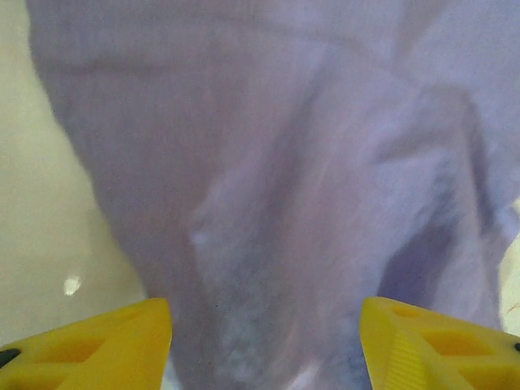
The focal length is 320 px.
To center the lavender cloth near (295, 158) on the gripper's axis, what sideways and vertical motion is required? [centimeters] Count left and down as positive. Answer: (-1.1, -3.1)
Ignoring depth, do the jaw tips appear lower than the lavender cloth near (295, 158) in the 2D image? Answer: Yep.
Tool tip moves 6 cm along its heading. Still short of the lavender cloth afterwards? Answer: Nope.
